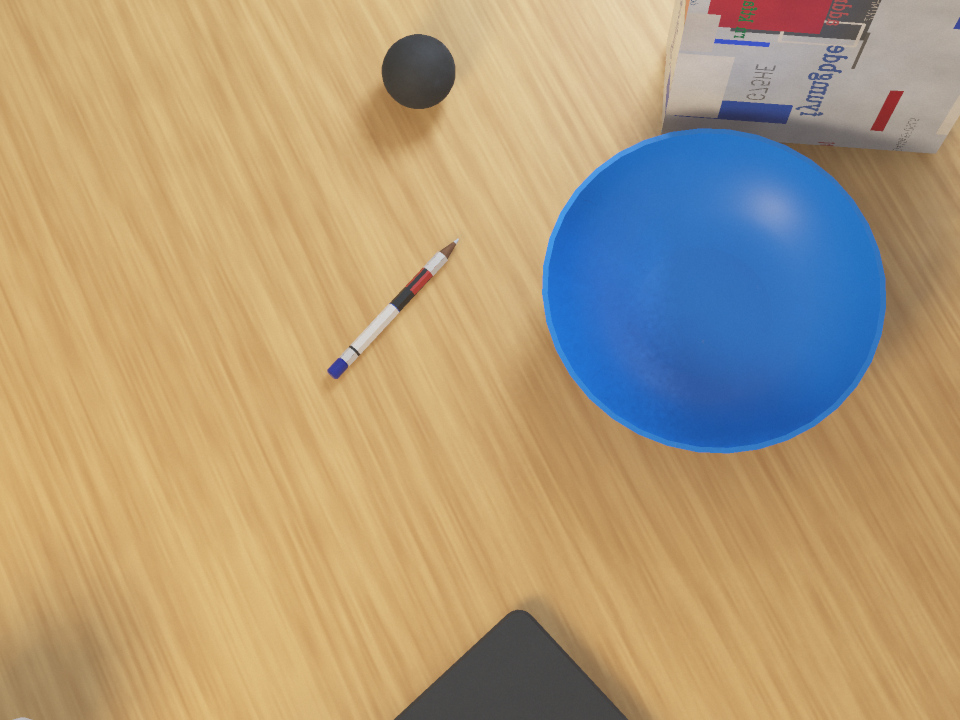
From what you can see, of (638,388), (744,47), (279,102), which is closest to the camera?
(744,47)

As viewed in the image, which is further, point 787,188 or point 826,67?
point 787,188

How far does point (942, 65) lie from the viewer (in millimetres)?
850

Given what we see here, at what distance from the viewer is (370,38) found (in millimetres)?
981

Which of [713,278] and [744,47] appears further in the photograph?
[713,278]

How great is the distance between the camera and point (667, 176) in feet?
3.036

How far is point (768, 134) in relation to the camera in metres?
0.948

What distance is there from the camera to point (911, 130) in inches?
36.48

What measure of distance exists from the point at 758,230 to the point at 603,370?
0.124m

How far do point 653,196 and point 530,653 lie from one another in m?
0.265

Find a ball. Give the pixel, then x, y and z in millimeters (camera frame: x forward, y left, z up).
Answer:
(418, 71), at (929, 35, 163)

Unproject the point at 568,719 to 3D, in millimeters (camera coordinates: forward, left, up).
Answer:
(855, -46, -187)

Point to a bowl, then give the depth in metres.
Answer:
[714, 290], 0.929 metres

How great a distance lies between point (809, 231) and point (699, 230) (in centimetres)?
6.2

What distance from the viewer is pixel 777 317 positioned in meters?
0.923

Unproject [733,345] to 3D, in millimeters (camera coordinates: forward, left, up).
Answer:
(919, -142, 8)

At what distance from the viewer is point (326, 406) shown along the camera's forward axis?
0.917 meters

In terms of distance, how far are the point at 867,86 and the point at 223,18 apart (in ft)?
1.249

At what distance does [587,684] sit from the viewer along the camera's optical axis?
86.0cm
